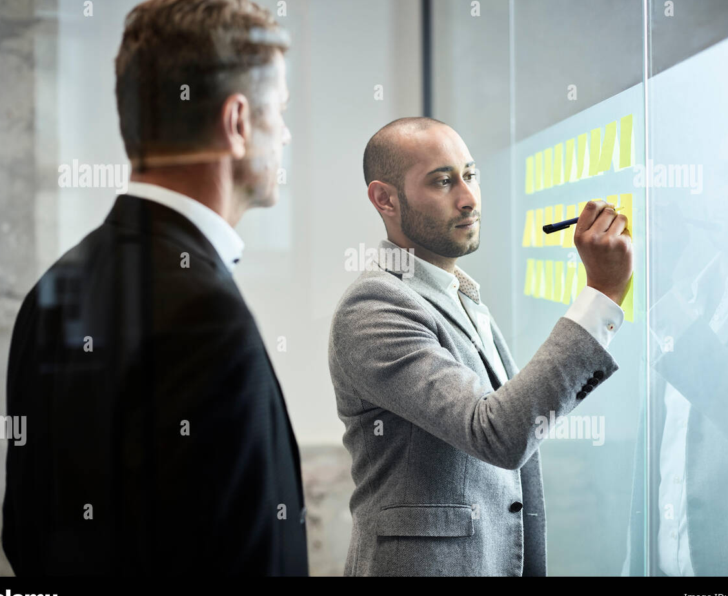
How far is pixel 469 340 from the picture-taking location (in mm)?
1327

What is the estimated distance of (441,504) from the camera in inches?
50.5

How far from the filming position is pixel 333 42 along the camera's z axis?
4.78 feet

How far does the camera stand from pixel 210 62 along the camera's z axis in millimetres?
1344

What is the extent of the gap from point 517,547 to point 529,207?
716 mm

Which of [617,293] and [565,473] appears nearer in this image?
[617,293]

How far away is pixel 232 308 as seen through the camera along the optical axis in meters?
1.33

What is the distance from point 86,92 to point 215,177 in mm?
361

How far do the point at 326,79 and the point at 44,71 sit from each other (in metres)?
0.60

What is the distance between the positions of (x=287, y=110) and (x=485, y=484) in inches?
33.9

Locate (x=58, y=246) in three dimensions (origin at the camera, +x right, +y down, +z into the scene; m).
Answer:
(-0.65, -0.11, 1.46)

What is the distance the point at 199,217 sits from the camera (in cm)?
134

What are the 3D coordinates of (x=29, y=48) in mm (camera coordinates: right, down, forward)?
(-708, -528, 1453)

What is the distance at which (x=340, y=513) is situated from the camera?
148 cm

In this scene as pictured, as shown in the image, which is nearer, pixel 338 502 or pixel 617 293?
pixel 617 293

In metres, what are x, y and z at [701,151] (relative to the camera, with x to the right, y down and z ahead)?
(0.78, -0.34, 1.55)

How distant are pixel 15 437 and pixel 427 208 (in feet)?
3.17

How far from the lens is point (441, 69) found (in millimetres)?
1455

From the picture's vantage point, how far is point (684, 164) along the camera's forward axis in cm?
155

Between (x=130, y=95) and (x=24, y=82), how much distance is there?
0.26 metres
